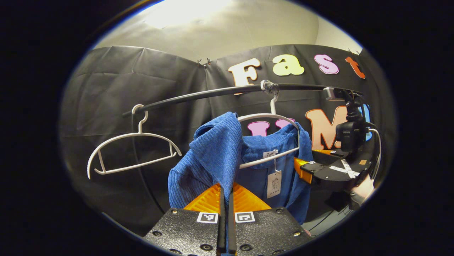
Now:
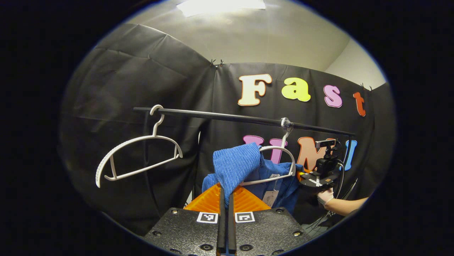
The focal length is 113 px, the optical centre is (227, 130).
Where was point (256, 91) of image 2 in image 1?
[248, 77]
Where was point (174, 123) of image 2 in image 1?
[175, 126]
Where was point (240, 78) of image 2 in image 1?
[229, 69]
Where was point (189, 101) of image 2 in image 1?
[185, 103]
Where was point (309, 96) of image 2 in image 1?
[302, 69]
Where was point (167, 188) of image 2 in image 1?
hidden
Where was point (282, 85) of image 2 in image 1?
[272, 65]
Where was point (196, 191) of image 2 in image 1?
hidden
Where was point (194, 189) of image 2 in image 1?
hidden
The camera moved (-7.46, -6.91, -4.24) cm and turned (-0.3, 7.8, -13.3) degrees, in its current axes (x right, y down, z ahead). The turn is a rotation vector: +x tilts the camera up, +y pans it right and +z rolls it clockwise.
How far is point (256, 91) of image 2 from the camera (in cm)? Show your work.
In image 1: (248, 77)
Lens distortion: too large to triangulate
Estimated depth ≈ 80.0 cm
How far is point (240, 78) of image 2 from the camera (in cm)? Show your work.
In image 1: (229, 69)
Lens distortion: too large to triangulate
Estimated depth ≈ 86.4 cm
